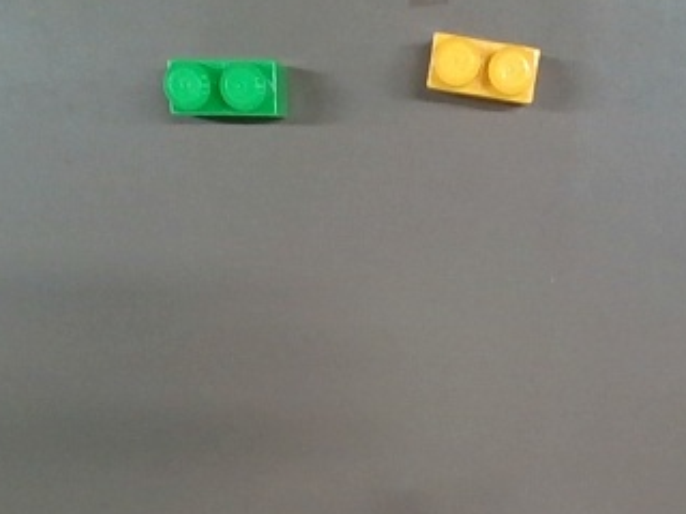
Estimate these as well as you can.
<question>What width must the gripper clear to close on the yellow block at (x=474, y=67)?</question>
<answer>around 3.3 centimeters</answer>
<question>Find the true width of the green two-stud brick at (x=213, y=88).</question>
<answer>around 3.1 centimeters</answer>
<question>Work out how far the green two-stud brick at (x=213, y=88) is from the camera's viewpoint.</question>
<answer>around 47.5 centimeters</answer>
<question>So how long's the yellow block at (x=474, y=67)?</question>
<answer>around 6.1 centimeters</answer>
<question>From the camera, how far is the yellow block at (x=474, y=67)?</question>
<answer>around 46.9 centimeters</answer>
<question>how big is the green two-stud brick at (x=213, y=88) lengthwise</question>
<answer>around 6.7 centimeters</answer>
